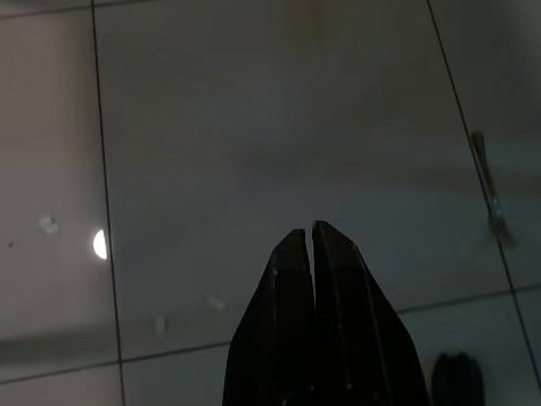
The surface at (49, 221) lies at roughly 27.7 inches from the camera.
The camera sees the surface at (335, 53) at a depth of 32.0 inches.
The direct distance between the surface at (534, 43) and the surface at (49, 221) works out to 34.7 inches.
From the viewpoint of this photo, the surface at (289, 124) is 31.4 inches away.
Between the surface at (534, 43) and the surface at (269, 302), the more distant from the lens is the surface at (534, 43).
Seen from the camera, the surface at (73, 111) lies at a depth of 29.8 inches.
